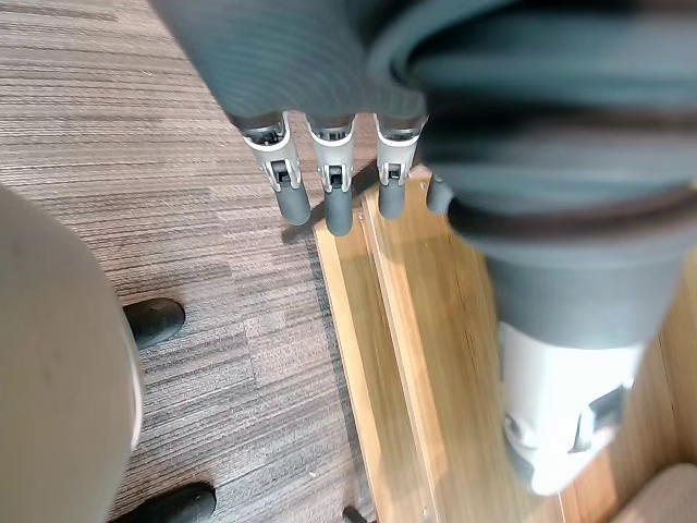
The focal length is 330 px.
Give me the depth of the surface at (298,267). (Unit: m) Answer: 0.593 m
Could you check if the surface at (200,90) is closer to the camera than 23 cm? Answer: No
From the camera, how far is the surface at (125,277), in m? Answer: 0.475 m
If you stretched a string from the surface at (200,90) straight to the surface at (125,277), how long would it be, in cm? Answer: 32.5 cm
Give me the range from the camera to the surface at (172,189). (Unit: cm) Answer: 51.3 cm
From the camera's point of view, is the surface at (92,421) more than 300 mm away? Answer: No
